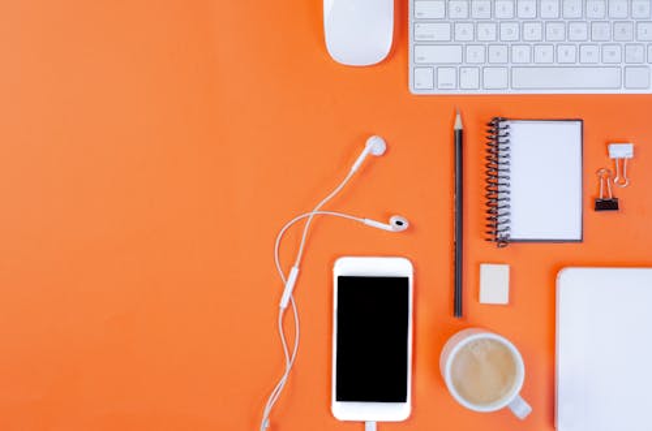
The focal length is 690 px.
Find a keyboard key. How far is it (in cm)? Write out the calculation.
Location: (566, 78)
Edges: (511, 78), (620, 78)
Span in the image = 620 - 511 = 109 px
True span ~ 9.1 cm
Distance from the camera = focal length * true span / span in the image = 690 * 9.1 / 109 = 57.6 cm
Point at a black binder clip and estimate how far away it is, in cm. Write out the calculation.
Location: (609, 197)
Edges: (603, 168), (607, 210)
Span in the image = sqrt((607 - 603)**2 + (210 - 168)**2) = 42 px
True span ~ 3.5 cm
Distance from the camera = focal length * true span / span in the image = 690 * 3.5 / 42 = 57.5 cm
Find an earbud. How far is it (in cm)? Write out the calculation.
Location: (389, 225)
Edges: (363, 222), (408, 224)
Span in the image = sqrt((408 - 363)**2 + (224 - 222)**2) = 45 px
True span ~ 3.8 cm
Distance from the camera = focal length * true span / span in the image = 690 * 3.8 / 45 = 58.3 cm
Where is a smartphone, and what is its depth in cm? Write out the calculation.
Location: (372, 339)
Edges: (370, 419), (373, 258)
Span in the image = sqrt((373 - 370)**2 + (419 - 258)**2) = 161 px
True span ~ 13.7 cm
Distance from the camera = focal length * true span / span in the image = 690 * 13.7 / 161 = 58.7 cm
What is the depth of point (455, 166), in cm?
58.3
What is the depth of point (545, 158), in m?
0.584
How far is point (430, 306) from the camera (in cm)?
59.2
